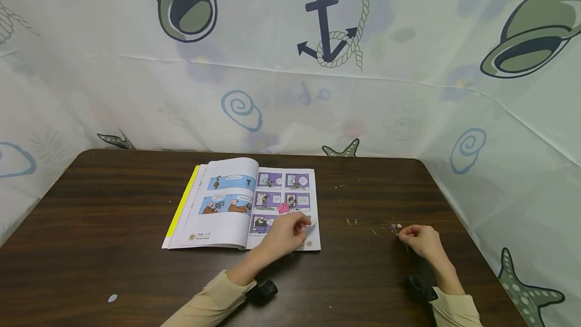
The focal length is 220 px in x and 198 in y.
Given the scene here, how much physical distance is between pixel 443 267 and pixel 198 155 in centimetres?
65.8

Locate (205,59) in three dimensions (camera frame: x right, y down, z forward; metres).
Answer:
(-0.196, -0.247, 0.465)

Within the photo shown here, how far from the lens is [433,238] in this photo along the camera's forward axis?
17.95 inches

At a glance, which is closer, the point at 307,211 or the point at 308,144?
the point at 307,211

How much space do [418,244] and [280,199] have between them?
31.7cm

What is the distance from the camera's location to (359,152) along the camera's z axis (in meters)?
0.712

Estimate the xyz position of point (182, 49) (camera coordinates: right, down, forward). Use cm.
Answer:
(-23.7, -26.1, 44.8)

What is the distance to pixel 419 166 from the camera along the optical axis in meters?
0.720

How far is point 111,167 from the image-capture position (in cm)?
59.3

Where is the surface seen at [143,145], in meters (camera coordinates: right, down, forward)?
(-0.444, -0.059, 0.631)

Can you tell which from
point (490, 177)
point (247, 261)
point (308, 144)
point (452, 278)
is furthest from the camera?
point (308, 144)

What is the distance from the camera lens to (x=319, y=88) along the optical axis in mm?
525

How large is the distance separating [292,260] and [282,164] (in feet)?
1.000

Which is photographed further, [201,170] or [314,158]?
[314,158]

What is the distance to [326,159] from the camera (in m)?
0.707

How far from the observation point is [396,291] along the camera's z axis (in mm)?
440

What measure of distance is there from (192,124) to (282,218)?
1.293ft

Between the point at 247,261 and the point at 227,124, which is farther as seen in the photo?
the point at 227,124

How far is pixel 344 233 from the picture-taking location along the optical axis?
51.3cm

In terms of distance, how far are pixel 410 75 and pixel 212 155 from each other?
579mm

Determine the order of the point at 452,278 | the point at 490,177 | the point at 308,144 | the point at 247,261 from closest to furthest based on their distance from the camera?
1. the point at 247,261
2. the point at 452,278
3. the point at 490,177
4. the point at 308,144

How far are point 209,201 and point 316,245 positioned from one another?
0.868 feet

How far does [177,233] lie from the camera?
45.4cm
